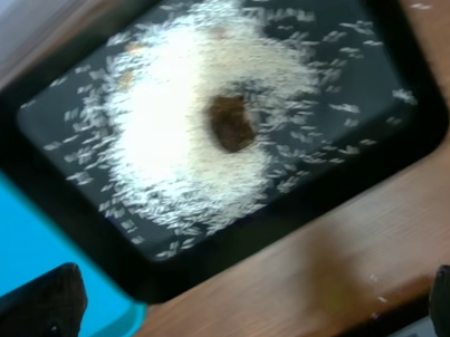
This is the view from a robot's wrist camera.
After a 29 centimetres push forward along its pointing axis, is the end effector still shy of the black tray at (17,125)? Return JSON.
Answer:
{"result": false}
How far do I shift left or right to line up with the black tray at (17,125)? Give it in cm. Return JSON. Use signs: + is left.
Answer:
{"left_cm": 17}
